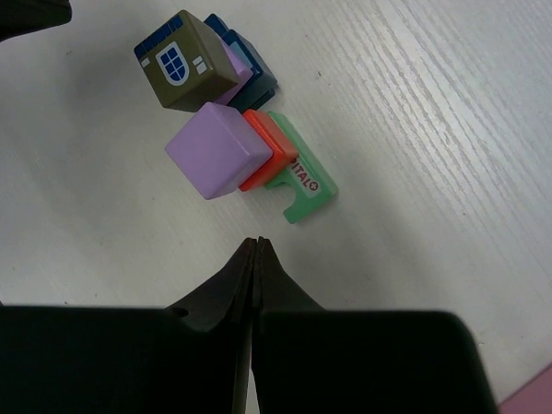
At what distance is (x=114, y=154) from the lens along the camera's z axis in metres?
0.27

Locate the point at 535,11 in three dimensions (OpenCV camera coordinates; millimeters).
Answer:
(132, -100, 183)

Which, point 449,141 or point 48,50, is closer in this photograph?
point 449,141

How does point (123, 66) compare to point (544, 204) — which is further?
point (123, 66)

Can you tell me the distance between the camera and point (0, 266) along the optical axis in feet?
1.05

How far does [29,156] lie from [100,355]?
1.065ft

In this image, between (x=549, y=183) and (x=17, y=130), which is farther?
(x=17, y=130)

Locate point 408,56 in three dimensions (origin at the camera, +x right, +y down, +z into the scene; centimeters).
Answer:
(7.5, -8.5, 20.3)

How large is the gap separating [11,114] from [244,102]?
216mm

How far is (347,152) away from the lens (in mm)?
220

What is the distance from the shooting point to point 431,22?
197 millimetres

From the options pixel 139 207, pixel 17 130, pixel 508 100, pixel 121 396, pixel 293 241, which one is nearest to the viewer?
pixel 121 396

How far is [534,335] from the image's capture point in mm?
207

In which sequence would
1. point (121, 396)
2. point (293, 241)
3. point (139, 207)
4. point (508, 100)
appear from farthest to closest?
point (139, 207), point (293, 241), point (508, 100), point (121, 396)

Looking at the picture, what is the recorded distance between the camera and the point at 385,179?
0.22 m

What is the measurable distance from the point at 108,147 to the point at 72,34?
8.6 centimetres

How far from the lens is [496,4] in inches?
7.38

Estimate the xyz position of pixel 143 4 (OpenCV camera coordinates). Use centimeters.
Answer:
(-9.0, -13.8, 24.2)

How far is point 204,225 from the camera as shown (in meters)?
0.26

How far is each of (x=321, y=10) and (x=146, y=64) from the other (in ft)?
0.38

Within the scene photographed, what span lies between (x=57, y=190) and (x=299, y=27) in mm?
225

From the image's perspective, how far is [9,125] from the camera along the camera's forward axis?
0.29 meters

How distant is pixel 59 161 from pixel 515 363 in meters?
0.35
